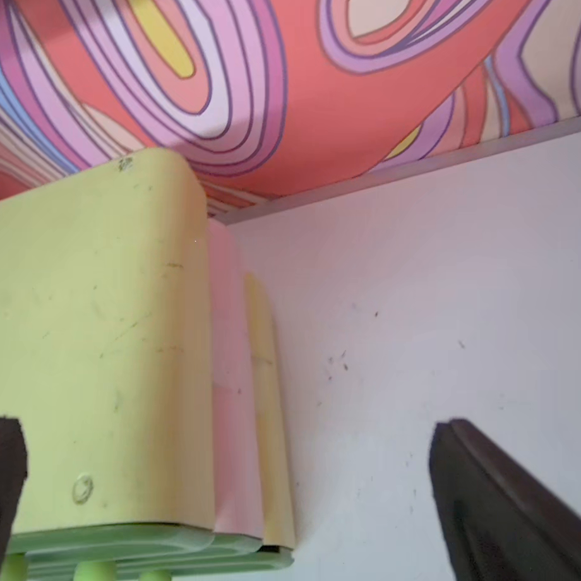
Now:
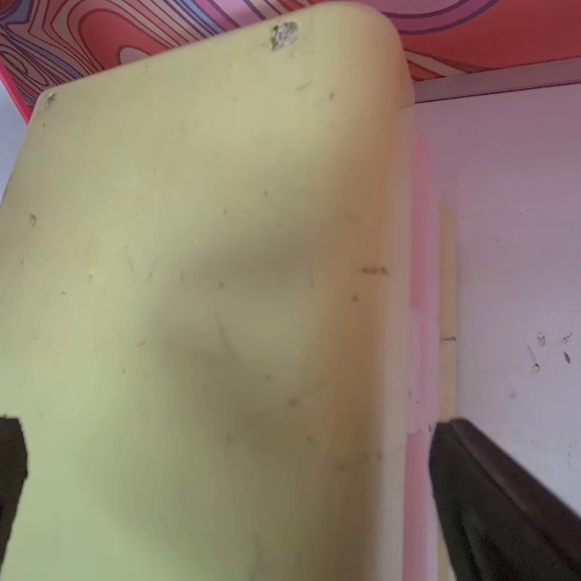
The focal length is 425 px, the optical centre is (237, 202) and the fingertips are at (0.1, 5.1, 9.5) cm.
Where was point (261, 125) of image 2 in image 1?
[118, 211]
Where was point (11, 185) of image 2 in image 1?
out of view
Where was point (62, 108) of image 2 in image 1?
out of view
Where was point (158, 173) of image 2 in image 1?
[54, 246]
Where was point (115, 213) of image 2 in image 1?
[24, 275]
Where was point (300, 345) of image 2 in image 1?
[137, 300]
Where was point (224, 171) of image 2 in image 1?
[96, 235]
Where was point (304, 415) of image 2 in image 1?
[140, 329]
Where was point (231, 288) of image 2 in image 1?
[100, 286]
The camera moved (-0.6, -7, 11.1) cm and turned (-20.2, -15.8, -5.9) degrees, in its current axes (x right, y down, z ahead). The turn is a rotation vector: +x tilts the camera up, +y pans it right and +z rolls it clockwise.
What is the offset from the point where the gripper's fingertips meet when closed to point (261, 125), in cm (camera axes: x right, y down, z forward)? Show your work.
Match in image 1: (118, 211)
Lens distortion: small, but non-square pixels can throw off triangulation
Estimated depth ≈ 15.1 cm
Right of the camera ≈ 0.9 cm
Down from the camera ≈ -2.5 cm
Offset = (right, down, depth) − fingertips = (0.9, -2.5, 15.1) − (0.1, 5.1, 9.5) = (0.8, -7.6, 5.6) cm
If I closed now, would that point be between the fingertips? no
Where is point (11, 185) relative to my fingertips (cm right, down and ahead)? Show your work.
Match in image 1: out of view, so can't triangulate
Estimated depth ≈ 22.3 cm
Right of the camera = (x − centre x) × depth ÷ focal length = (11 − 237) × 22.3 ÷ 425 = -11.9 cm
Down from the camera = (y − centre y) × depth ÷ focal length = (185 − 202) × 22.3 ÷ 425 = -0.9 cm
Offset = (right, down, depth) − fingertips = (-11.9, -0.9, 22.3) − (0.1, 5.1, 9.5) = (-12.0, -6.0, 12.8) cm
If I closed now, would that point be between the fingertips? no
